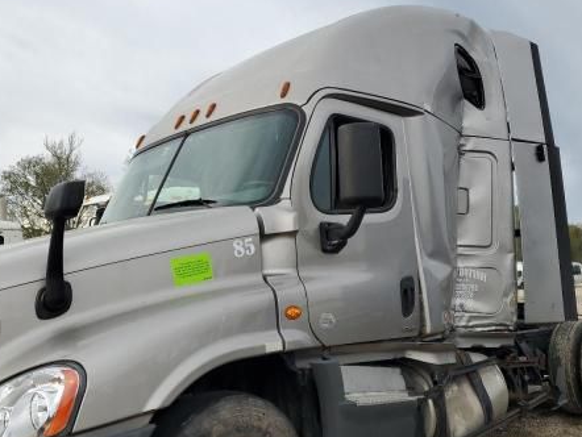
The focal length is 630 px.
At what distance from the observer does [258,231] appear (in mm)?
3358

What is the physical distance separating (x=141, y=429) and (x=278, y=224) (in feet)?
4.21

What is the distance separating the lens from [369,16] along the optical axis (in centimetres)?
457

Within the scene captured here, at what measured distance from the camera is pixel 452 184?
4.82 meters

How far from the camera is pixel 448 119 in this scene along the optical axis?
4901 mm

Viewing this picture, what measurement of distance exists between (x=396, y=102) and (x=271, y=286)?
177 centimetres

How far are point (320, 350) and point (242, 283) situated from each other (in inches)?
25.3

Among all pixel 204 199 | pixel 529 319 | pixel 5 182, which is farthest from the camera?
pixel 5 182

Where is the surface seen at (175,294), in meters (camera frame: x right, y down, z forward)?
(-0.54, 0.36, 2.99)

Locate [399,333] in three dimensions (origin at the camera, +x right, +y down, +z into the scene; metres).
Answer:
(0.69, 0.73, 3.95)

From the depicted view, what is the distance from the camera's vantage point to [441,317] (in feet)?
14.1

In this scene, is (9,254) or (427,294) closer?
(9,254)

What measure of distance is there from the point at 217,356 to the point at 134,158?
228 centimetres

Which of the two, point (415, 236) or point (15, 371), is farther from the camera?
point (415, 236)

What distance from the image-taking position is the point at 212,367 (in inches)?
113

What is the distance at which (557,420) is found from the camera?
598cm

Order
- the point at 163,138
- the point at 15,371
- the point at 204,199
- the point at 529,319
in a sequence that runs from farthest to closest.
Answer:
1. the point at 529,319
2. the point at 163,138
3. the point at 204,199
4. the point at 15,371

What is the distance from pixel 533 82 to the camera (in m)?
6.08

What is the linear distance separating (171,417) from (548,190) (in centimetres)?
452

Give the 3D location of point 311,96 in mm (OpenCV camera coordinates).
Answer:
(126, -736, 3837)

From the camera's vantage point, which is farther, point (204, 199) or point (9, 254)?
point (204, 199)

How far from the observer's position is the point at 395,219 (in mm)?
4052

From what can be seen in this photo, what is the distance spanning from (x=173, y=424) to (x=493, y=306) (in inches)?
129
